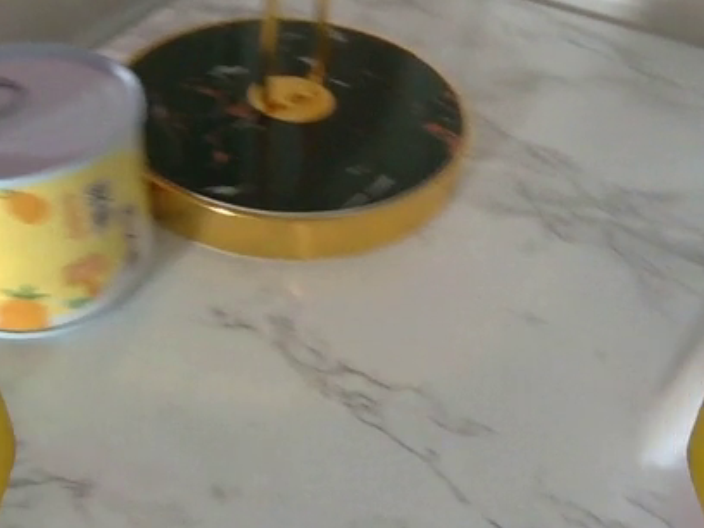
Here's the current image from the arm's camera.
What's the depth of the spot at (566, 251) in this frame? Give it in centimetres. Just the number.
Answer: 27.1
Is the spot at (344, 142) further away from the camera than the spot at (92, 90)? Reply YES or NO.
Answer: YES
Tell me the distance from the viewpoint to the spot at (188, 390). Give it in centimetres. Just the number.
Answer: 20.7
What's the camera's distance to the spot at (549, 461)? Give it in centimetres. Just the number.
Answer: 20.6
